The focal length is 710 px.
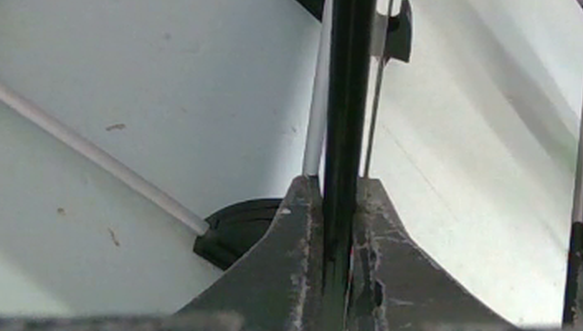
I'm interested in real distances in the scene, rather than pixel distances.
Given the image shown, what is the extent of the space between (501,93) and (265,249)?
0.391 m

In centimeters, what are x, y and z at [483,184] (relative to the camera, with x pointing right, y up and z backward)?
(10.8, -1.0, -39.4)

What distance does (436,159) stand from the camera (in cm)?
37.1

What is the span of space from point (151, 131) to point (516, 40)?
1.188 feet

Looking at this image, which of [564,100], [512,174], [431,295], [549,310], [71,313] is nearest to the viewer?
[431,295]

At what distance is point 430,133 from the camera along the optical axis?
0.376m

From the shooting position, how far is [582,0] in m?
0.721

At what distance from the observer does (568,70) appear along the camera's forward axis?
22.88 inches

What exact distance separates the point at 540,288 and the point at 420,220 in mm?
105

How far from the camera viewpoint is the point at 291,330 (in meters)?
0.075

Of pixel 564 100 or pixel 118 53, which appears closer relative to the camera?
pixel 118 53

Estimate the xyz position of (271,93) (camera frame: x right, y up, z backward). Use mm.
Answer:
(-8, 31, -299)

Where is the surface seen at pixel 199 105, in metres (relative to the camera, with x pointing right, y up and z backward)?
(-0.034, 0.023, -0.267)

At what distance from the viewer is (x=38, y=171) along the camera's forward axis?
213 mm

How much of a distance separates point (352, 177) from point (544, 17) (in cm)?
53.5

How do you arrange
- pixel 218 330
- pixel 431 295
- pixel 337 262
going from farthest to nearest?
pixel 337 262
pixel 431 295
pixel 218 330

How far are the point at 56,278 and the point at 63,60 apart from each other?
0.071 m

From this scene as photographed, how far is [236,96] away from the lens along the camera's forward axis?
284 millimetres

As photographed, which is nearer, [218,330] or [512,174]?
[218,330]

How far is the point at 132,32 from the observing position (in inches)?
10.20

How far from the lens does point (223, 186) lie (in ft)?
0.853

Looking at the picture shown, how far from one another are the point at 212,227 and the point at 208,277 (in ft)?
0.053

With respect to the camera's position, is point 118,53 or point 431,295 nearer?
point 431,295
